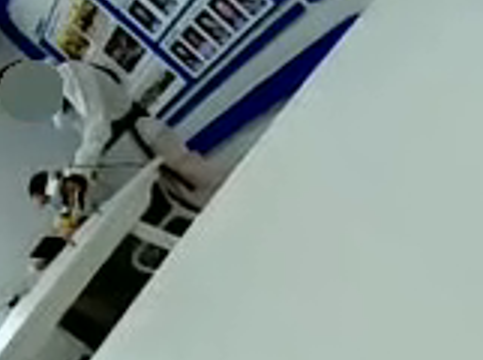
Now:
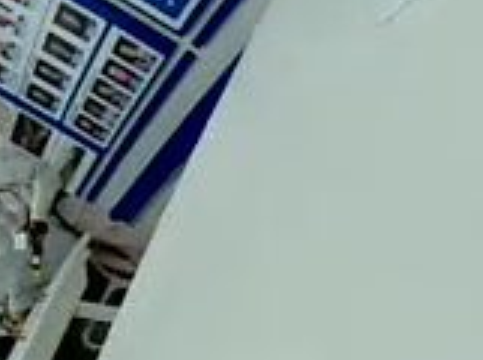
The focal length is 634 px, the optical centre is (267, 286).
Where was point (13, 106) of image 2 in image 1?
[113, 18]
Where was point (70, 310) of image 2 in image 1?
[127, 227]
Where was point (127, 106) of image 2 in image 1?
[226, 42]
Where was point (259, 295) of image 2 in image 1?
[331, 264]
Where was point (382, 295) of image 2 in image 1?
[463, 297]
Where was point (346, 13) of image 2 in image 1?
[474, 4]
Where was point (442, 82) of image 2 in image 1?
out of view
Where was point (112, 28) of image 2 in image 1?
out of view
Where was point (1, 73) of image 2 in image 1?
out of view
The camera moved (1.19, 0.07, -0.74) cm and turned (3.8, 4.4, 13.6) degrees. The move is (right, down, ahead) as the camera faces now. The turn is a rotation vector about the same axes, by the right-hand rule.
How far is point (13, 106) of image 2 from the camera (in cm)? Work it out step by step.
In image 1: (113, 18)
Lens distortion: too large to triangulate
Depth: about 333.8 cm
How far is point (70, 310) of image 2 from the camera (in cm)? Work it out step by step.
In image 1: (127, 227)
Lens distortion: too large to triangulate
Depth: about 194.6 cm
